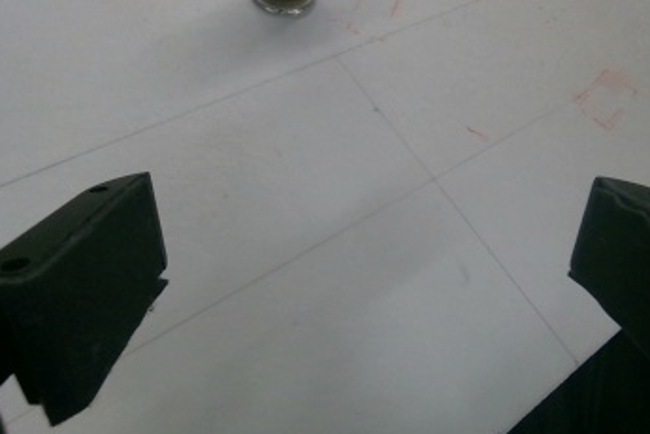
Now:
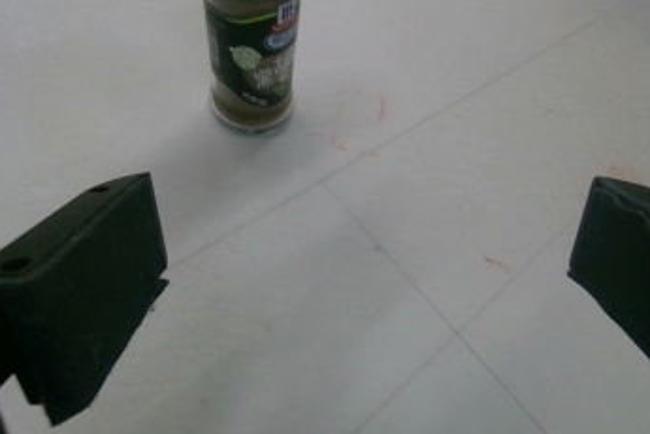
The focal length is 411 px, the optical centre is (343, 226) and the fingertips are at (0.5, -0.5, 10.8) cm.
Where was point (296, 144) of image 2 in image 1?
[317, 26]
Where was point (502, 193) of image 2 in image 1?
[493, 81]
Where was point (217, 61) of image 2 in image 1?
out of view
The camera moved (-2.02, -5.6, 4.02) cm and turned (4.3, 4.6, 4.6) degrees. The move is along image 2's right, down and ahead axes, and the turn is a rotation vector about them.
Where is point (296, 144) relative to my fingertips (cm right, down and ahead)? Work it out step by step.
Same point in image 1: (317, 26)
Lens distortion: small
Corrected for the turn = (317, 26) rotated by (-4.3, -4.6, -4.6) degrees = (271, 65)
Parallax in y = 65 - 144 = -79 px
Pixels from centre = 65 - 226 = -161 px
Depth = (focal length * move down - pixels from centre * move ahead) / parallax = (411 * (-5.6) - (-161) * 4.02) / (-79) = (-2301.6 - (-647.22)) / (-79) = -1654.38 / (-79) = 20.9 cm
Right of the camera = (x - centre x) * depth / focal length = (296 - 343) * 20.9 / 411 = -2.4 cm
Down from the camera = (y - centre y) * depth / focal length = (144 - 226) * 20.9 / 411 = -4.2 cm
Offset = (right, down, depth) - fingertips = (-2.4, -4.2, 20.9) - (0.5, -0.5, 10.8) = (-2.9, -3.7, 10.1) cm
Between the fingers? no
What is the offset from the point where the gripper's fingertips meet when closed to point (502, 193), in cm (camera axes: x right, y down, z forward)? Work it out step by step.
Same point in image 1: (493, 81)
Lens distortion: small
Corrected for the turn = (493, 81) rotated by (-4.3, -4.6, -4.6) degrees = (443, 108)
Parallax in y = 108 - 193 = -85 px
Pixels from centre = 108 - 226 = -118 px
Depth = (focal length * move down - pixels from centre * move ahead) / parallax = (411 * (-5.6) - (-118) * 4.02) / (-85) = (-2301.6 - (-474.36)) / (-85) = -1827.24 / (-85) = 21.5 cm
Right of the camera = (x - centre x) * depth / focal length = (502 - 343) * 21.5 / 411 = 8.3 cm
Down from the camera = (y - centre y) * depth / focal length = (193 - 226) * 21.5 / 411 = -1.7 cm
Offset = (right, down, depth) - fingertips = (8.3, -1.7, 21.5) - (0.5, -0.5, 10.8) = (7.8, -1.2, 10.7) cm
Between the fingers? no
